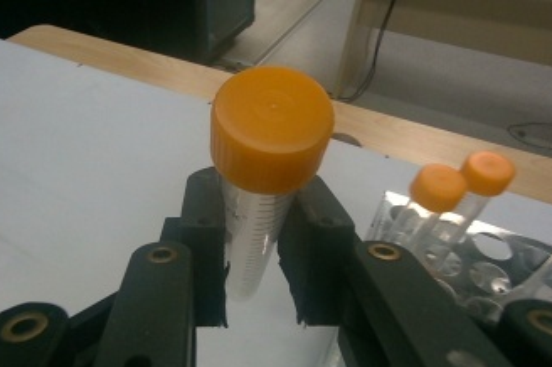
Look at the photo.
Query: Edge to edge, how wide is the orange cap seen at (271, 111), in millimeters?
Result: 21 millimeters, roughly.
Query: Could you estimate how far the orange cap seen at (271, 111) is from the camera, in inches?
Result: Estimated at 2.5 inches.
